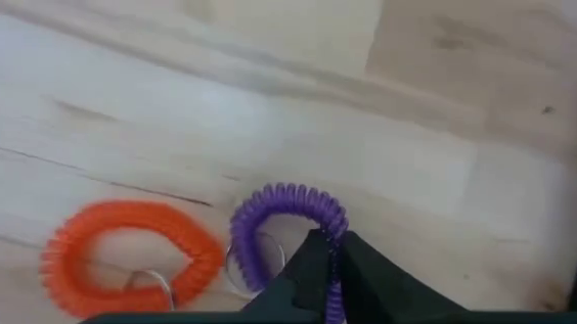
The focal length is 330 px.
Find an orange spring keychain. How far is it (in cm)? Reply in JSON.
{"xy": [80, 296], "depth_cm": 11.5}
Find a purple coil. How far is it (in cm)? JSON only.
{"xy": [286, 198], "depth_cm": 11.6}
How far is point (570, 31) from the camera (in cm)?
12.9
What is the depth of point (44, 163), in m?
0.119
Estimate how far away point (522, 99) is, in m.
0.129
